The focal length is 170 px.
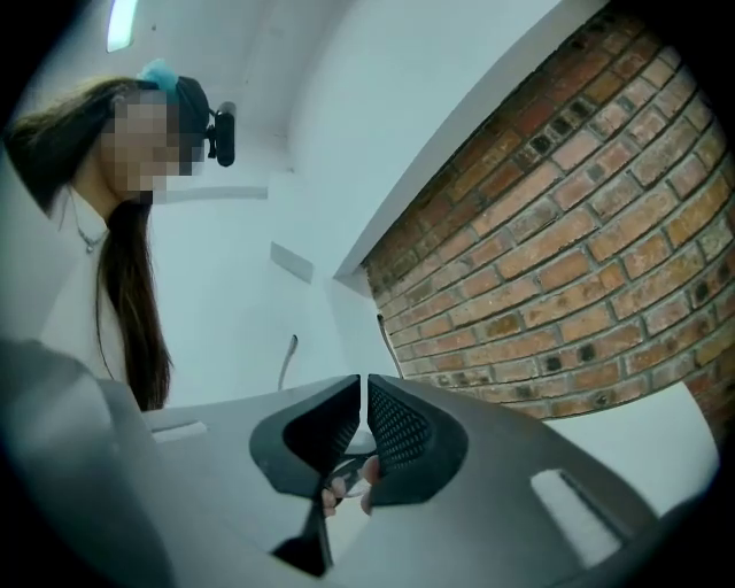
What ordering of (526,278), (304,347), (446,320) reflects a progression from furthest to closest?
(304,347) → (446,320) → (526,278)

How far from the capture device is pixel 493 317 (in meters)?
0.374

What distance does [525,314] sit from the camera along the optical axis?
1.013ft

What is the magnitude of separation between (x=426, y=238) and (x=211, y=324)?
2.734 feet

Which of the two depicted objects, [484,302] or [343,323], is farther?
[343,323]

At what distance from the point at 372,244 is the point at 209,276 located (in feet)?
2.319

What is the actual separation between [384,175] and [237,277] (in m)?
0.705

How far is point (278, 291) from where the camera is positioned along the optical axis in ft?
2.310

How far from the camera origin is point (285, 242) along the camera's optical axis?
2.403ft

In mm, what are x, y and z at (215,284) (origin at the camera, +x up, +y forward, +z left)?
(40, 596, 645)

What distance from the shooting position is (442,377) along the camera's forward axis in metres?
0.515

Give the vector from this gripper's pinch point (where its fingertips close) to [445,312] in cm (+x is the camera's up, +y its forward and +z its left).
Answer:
(-0.4, 38.3, -23.5)

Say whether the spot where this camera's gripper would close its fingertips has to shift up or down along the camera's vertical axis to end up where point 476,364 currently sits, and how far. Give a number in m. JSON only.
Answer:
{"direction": "down", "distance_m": 0.143}

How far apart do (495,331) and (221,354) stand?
881 mm

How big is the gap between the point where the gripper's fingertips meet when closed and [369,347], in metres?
0.606

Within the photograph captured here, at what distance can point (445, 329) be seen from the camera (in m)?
0.494

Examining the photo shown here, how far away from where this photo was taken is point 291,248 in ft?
2.395

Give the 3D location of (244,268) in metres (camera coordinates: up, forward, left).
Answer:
(0.115, 0.684, 0.559)

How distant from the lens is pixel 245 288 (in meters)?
0.652

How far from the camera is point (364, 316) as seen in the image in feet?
2.416

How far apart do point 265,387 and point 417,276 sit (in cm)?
67.2

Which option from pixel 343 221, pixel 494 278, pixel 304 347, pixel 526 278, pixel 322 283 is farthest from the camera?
pixel 322 283

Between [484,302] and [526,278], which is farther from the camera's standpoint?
[484,302]

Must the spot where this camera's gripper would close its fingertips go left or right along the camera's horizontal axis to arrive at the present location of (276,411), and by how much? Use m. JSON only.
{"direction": "left", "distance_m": 0.031}

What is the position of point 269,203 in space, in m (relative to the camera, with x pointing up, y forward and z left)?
(0.515, 0.855, 0.566)

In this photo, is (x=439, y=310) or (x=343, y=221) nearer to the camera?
(x=439, y=310)

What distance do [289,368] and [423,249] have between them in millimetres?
637
